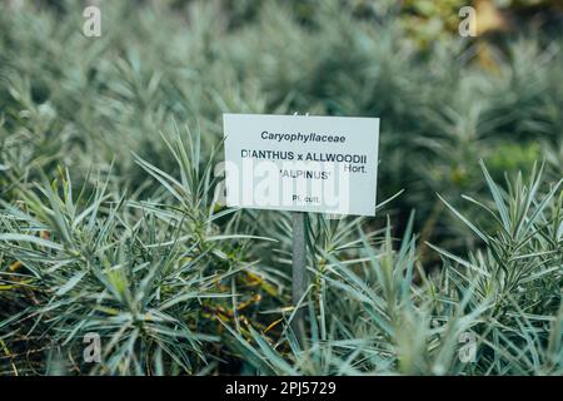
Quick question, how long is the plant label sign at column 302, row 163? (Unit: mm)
99 mm
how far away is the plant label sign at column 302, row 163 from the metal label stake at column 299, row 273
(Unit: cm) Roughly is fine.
7 cm
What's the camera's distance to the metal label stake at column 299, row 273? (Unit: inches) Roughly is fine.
23 in
